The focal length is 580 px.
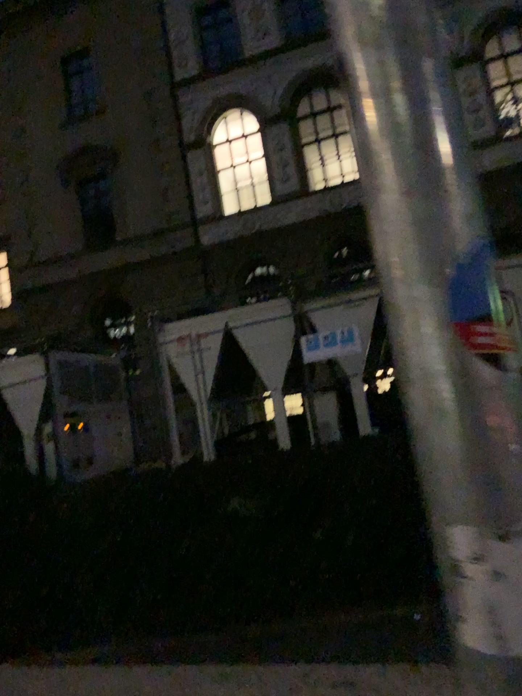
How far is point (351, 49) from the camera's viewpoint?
0.41 m

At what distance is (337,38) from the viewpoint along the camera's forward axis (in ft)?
1.42

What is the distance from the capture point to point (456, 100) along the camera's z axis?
0.38 m

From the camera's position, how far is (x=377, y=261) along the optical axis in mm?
398

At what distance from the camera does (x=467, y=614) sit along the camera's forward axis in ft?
1.15

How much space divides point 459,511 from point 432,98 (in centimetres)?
26

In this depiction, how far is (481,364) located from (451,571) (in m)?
0.13

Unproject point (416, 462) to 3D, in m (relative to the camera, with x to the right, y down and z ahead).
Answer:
(0.11, 0.08, 0.39)

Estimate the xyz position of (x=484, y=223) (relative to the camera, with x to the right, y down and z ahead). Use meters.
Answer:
(0.14, -0.08, 0.37)

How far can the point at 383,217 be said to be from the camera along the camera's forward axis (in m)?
0.38

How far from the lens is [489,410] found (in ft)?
1.13

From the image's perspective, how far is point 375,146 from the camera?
383 millimetres

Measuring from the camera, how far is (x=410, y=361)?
1.25 feet

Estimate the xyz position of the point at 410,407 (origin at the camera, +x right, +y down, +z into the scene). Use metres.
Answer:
(0.10, 0.04, 0.38)
